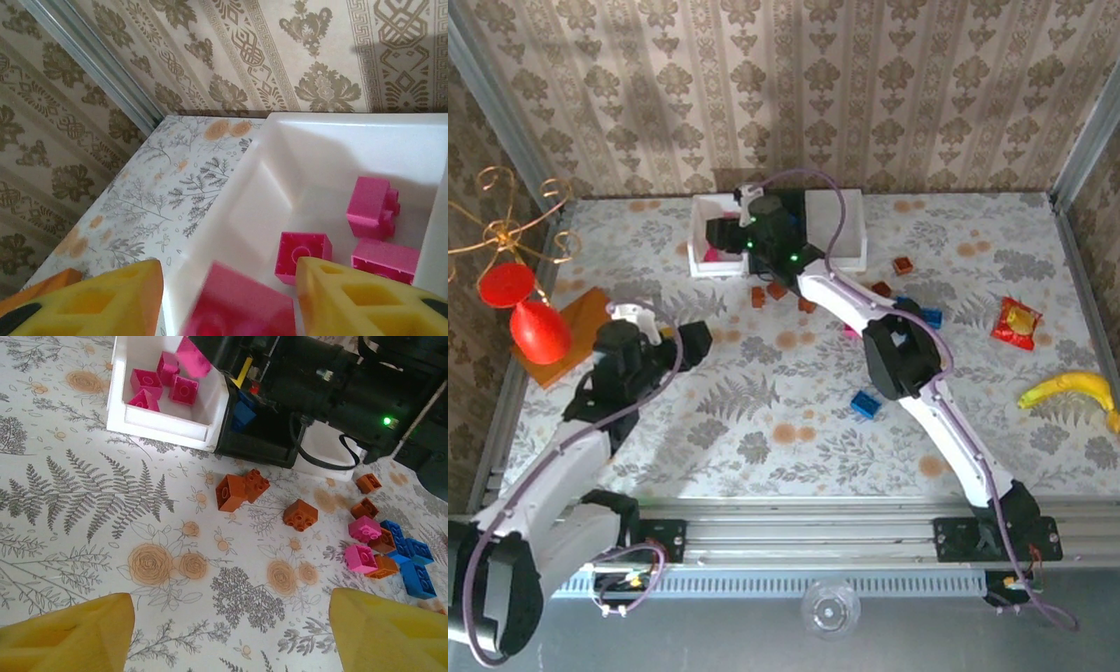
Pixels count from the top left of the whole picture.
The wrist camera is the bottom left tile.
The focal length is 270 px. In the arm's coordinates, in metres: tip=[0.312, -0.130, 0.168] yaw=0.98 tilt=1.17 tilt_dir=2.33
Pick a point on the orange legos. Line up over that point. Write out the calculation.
Orange legos: at (241, 488)
Where the gripper would land: (136, 664)
Gap right in the image ≈ 0.074 m
Gap up in the image ≈ 0.173 m
Image right, in the arm's axes = (cos(yaw), sin(yaw)) = (cos(0.98), sin(0.98)) = (0.557, 0.830)
Image up, in the arm's axes = (-sin(yaw), cos(yaw)) = (-0.830, 0.557)
Move = gap right × image right + gap up × image up = 0.074 × (0.557, 0.830) + 0.173 × (-0.830, 0.557) = (-0.102, 0.158) m
Goal = tip + move = (0.312, -0.130) + (-0.102, 0.158) = (0.210, 0.028) m
Distance to move = √((-0.102)² + 0.158²) = 0.188 m
Already lined up (within 0.02 m)? 0.188 ≥ 0.02, so no
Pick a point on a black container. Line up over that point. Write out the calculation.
Black container: at (259, 451)
Where the gripper would land: (136, 664)
Gap right in the image ≈ 0.100 m
Gap up in the image ≈ 0.242 m
Image right, in the arm's axes = (cos(yaw), sin(yaw)) = (cos(0.98), sin(0.98)) = (0.557, 0.830)
Image up, in the arm's axes = (-sin(yaw), cos(yaw)) = (-0.830, 0.557)
Move = gap right × image right + gap up × image up = 0.100 × (0.557, 0.830) + 0.242 × (-0.830, 0.557) = (-0.145, 0.218) m
Goal = tip + move = (0.312, -0.130) + (-0.145, 0.218) = (0.167, 0.088) m
Distance to move = √((-0.145)² + 0.218²) = 0.262 m
Already lined up (within 0.02 m)? 0.262 ≥ 0.02, so no
